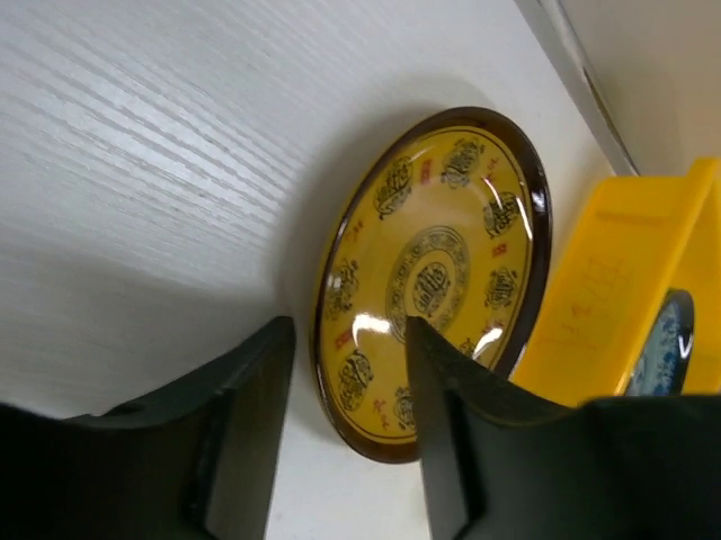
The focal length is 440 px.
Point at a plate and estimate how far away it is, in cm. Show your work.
Location: (442, 241)
Edge pixels: (368, 457), (494, 112)
Apparent size = √((494 − 368)² + (457 − 112)²) = 367 px
Real size ≈ 14.2 cm
Depth = focal length × real size ÷ apparent size = 440 × 14.2 ÷ 367 = 17.0 cm
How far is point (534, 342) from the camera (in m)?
0.262
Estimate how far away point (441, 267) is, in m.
0.189
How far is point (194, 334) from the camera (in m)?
0.126
